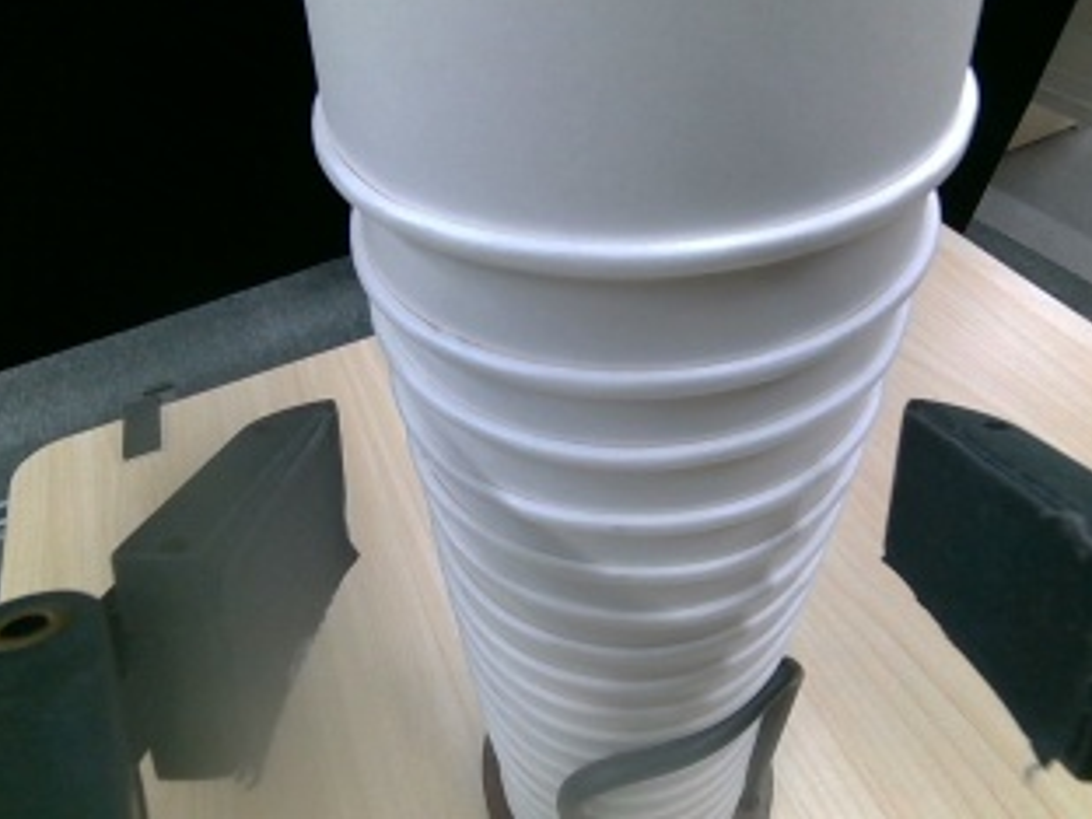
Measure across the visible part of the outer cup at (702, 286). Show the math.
True size ≈ 6.3 cm
Edges: (394, 294), (895, 282)
Apparent size = √((895 - 394)² + (294 - 282)²) = 501 px
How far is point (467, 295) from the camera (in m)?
0.090
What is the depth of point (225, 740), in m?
0.070
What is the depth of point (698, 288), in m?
0.084
